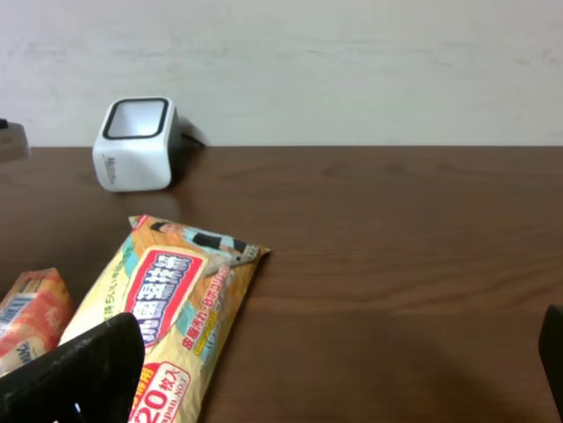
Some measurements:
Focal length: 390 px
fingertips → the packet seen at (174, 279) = 8.3 inches.
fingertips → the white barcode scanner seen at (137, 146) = 17.6 inches.
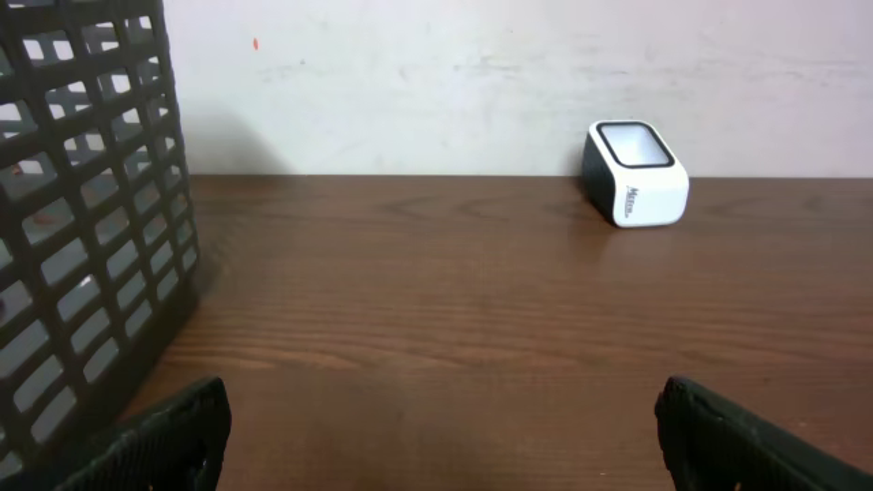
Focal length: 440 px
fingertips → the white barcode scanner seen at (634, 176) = 17.6 inches.
